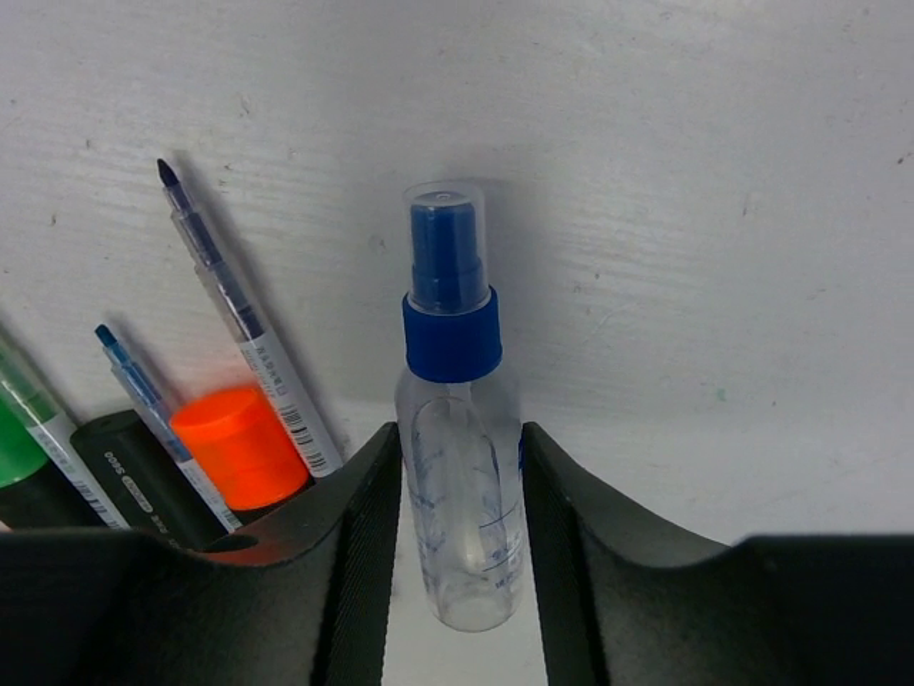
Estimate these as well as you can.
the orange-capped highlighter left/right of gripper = left
